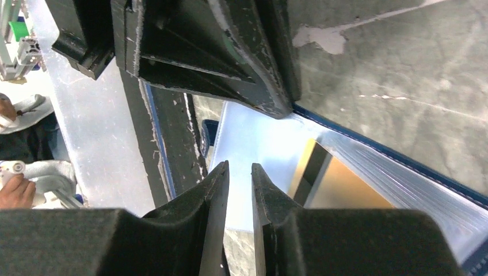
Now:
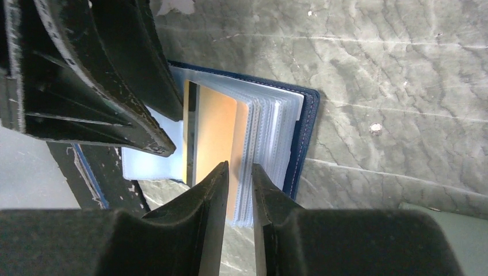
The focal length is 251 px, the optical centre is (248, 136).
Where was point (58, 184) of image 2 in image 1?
[139, 175]
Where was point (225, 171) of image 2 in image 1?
on the gripper
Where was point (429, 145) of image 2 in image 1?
out of view
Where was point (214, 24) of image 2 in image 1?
[368, 75]
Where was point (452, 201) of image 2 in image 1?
out of view
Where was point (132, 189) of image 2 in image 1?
hidden
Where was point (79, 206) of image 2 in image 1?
[153, 202]
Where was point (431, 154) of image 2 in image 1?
out of view
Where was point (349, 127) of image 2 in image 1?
out of view
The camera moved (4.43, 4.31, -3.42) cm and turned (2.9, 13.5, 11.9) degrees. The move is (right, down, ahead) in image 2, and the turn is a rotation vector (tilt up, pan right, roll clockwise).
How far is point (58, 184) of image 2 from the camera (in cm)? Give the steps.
Match in image 1: (139, 175)
Lens distortion: small
Without the rotation = (139, 175) rotated by (-2.9, -13.5, -11.9) degrees = (72, 227)
Disparity in y = 227 - 184 = 43 px
Pixels from centre = 227 - 136 = 91 px
Depth = (focal length · move down - pixels from centre · move ahead) / disparity = (251 · 4.31 - 91 · (-3.42)) / 43 = (1081.81 - (-311.22)) / 43 = 1393.03 / 43 = 32.4 cm
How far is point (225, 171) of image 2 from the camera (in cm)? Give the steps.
Match in image 1: it moves with the camera, so can't triangulate
Depth ≈ 13.2 cm
